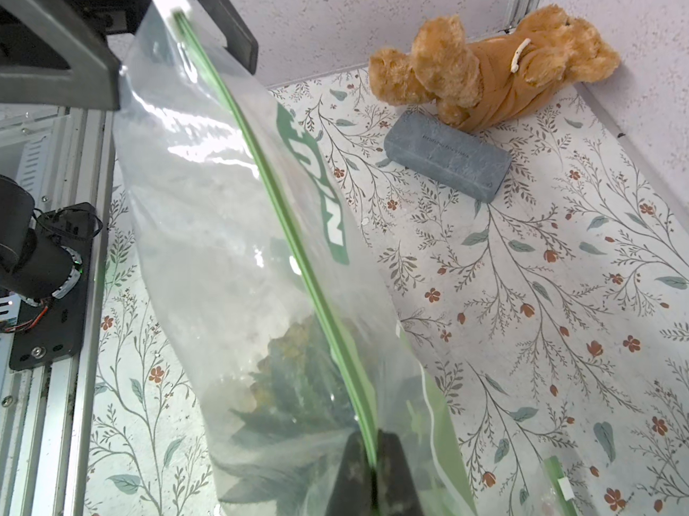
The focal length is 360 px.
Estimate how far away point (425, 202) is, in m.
0.477
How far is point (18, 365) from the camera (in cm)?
38.6
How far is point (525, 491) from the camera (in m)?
0.328
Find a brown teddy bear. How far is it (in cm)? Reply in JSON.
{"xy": [492, 79], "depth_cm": 43.9}
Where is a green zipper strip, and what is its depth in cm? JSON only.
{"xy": [553, 468], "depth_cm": 33.4}
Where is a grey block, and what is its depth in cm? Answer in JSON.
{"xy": [425, 146], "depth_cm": 47.6}
